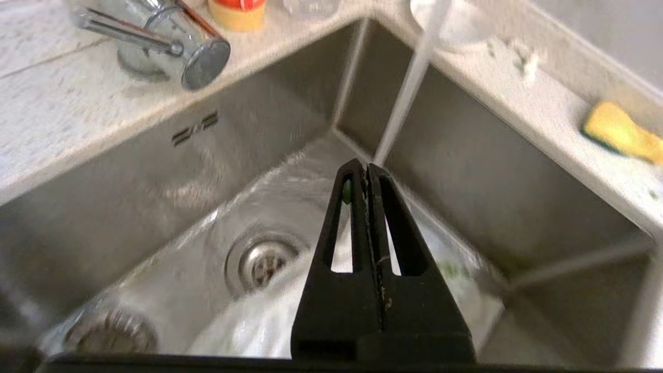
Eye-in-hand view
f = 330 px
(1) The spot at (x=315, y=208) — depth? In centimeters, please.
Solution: Approximately 53.3cm.
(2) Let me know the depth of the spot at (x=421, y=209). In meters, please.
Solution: Approximately 0.571m.
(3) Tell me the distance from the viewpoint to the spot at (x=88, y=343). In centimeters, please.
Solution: Approximately 38.6cm.
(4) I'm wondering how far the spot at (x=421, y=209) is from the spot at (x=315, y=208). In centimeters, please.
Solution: Approximately 18.3cm.
